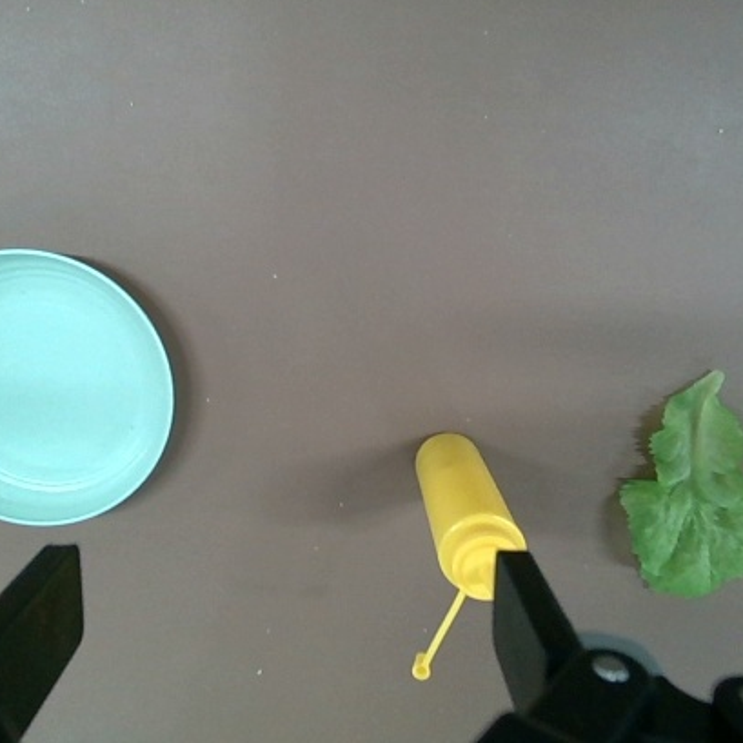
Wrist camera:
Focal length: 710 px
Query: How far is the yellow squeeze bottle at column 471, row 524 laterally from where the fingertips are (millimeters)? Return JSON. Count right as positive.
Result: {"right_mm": 84}
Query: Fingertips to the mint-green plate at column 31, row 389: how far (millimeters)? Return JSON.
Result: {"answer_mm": 400}
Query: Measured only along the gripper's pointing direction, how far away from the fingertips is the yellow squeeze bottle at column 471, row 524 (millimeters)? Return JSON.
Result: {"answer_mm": 207}
